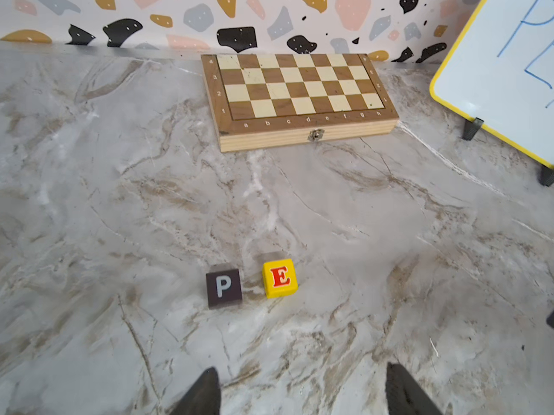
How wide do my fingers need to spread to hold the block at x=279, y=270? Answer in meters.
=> I'd say 0.030 meters.
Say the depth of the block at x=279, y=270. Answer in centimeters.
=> Depth: 27.5 centimeters.
